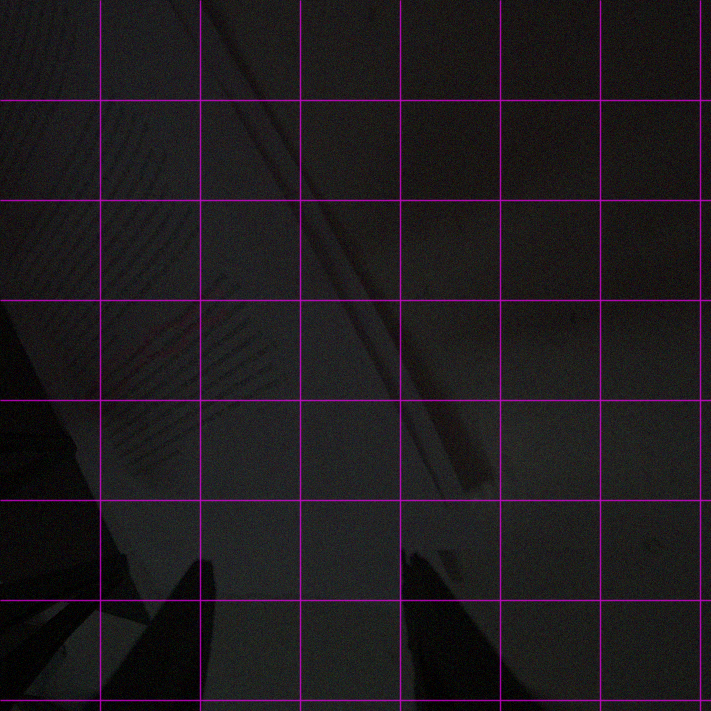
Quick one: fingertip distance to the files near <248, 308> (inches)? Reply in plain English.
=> About 3.8 inches from the files near <248, 308>.
